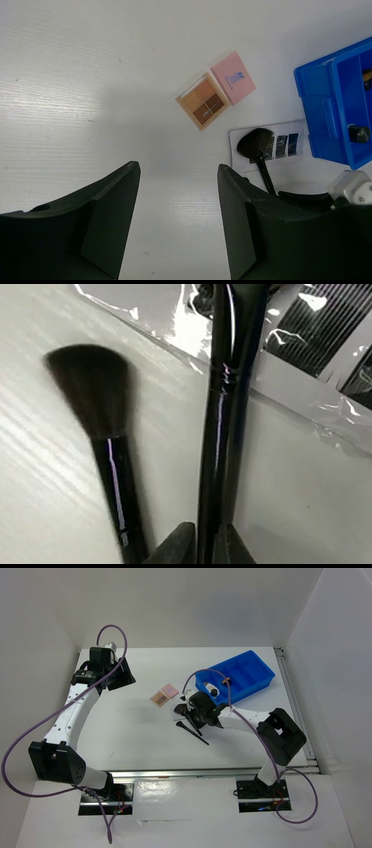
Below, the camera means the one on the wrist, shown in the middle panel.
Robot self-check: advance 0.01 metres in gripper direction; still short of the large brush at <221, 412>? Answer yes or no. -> Yes.
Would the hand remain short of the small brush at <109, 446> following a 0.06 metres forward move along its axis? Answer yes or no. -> No.
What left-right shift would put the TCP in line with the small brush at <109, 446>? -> 0.034 metres left.
